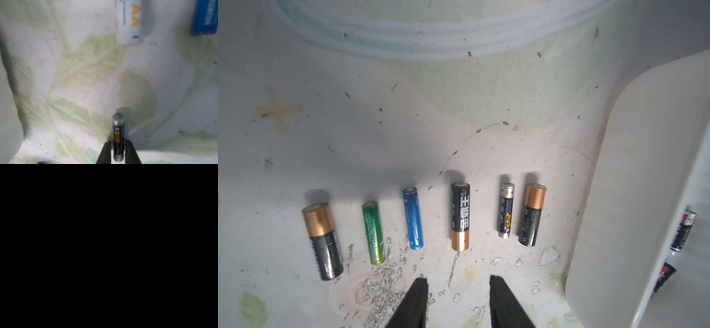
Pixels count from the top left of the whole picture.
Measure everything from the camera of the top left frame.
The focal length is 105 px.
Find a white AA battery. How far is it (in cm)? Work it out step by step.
Position in the image: (130, 21)
Endpoints: (116, 17), (144, 17)
Span in pixels = 144 − 116 = 28 px
Real span ≈ 1.3 cm
Distance = focal length × real span ÷ span in pixels = 105 × 1.3 ÷ 28 = 4.9 cm
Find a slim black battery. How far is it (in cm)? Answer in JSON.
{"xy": [118, 135], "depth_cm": 8.0}
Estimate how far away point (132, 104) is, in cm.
7.7
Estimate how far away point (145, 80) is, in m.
0.068
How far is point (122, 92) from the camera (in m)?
0.074
